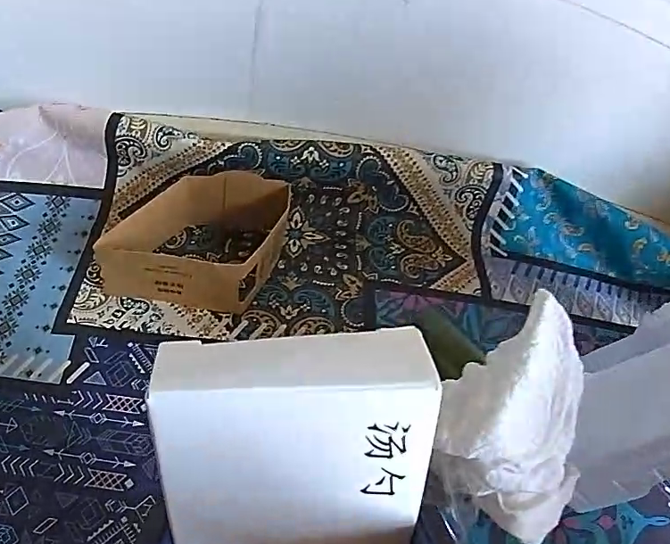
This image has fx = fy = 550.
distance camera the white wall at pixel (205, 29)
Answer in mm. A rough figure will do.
288 mm

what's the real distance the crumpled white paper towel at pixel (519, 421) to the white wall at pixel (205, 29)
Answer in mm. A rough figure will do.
259 mm

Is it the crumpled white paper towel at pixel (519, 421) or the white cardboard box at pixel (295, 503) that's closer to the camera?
The white cardboard box

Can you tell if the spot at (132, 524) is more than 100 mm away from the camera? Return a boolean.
True

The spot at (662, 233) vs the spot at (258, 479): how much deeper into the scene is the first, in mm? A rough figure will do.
239 mm

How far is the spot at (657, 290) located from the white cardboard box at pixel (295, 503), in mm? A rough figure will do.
371 mm

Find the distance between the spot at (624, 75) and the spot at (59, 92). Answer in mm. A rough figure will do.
347 mm

